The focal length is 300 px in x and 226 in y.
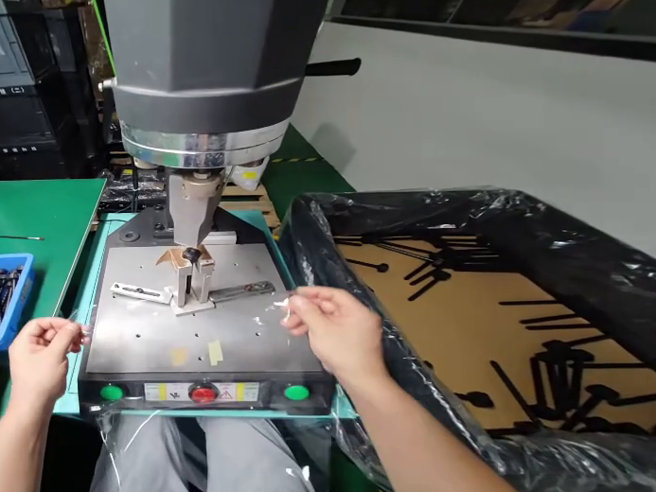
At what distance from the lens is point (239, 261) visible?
65.1cm

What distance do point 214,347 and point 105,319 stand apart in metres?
0.200

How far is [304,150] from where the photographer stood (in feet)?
9.700

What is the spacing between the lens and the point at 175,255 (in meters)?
0.399

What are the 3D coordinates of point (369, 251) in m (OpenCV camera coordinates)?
(0.087, 0.016, 0.879)

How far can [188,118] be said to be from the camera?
0.187m

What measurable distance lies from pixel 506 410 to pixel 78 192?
1.040m

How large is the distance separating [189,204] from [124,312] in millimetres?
321

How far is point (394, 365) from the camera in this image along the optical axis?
478 mm

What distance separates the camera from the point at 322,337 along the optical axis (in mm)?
358

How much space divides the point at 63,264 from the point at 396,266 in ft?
2.455

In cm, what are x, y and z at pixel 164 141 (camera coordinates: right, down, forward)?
(-10.7, -10.7, 20.2)

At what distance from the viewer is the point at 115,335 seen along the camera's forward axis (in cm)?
40.1

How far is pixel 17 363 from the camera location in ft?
0.662

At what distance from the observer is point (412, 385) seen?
462 millimetres

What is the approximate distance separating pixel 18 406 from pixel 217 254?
504 millimetres

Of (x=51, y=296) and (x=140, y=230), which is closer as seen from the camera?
(x=51, y=296)

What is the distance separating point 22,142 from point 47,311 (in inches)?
45.99

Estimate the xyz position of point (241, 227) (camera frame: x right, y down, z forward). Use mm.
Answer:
(-183, -64, 740)
